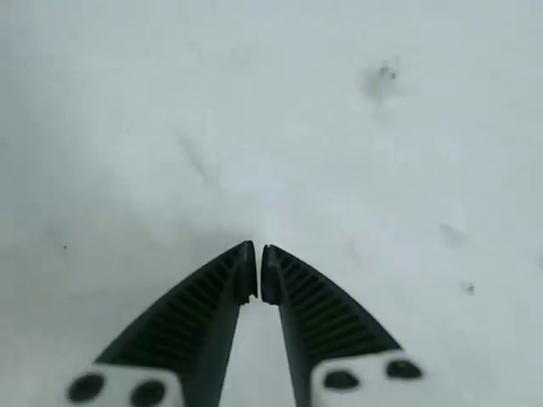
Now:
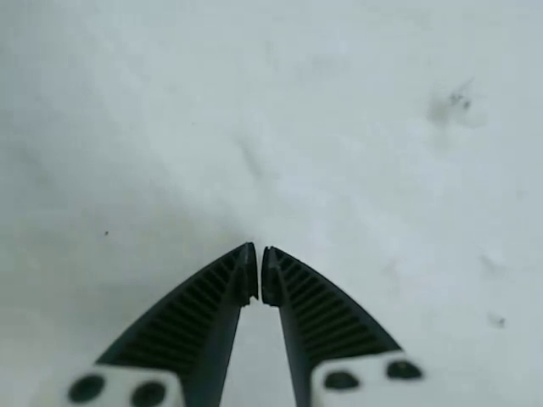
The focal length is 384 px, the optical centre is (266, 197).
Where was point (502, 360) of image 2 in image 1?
[482, 328]
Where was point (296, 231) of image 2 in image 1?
[247, 223]
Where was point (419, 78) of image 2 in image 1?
[343, 56]
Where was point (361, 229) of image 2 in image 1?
[310, 213]
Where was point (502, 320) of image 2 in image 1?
[472, 286]
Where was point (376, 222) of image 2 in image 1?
[325, 204]
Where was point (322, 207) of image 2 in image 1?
[268, 196]
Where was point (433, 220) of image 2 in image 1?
[382, 194]
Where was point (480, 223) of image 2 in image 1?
[432, 191]
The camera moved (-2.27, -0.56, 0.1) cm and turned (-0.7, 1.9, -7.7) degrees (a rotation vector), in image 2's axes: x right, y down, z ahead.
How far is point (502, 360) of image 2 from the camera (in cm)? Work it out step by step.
Same point in image 1: (482, 328)
Lens distortion: small
Without the rotation = (482, 328) rotated by (0.7, -1.9, 7.7) degrees = (446, 347)
Shift in x = 446 - 502 = -56 px
Pixels from centre = 446 - 266 = 180 px
Depth = (focal length * move right - pixels from centre * move ahead) / shift = (384 * (-2.27) - 180 * 0.1) / (-56) = (-871.68 - 18) / (-56) = -889.68 / (-56) = 15.9 cm
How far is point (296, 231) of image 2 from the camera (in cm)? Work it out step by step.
Same point in image 1: (247, 223)
Lens distortion: small
Without the rotation = (247, 223) rotated by (0.7, -1.9, 7.7) degrees = (231, 215)
Shift in x = 231 - 296 = -65 px
Pixels from centre = 231 - 266 = -35 px
Depth = (focal length * move right - pixels from centre * move ahead) / shift = (384 * (-2.27) - (-35) * 0.1) / (-65) = (-871.68 - (-3.5)) / (-65) = -868.18 / (-65) = 13.4 cm
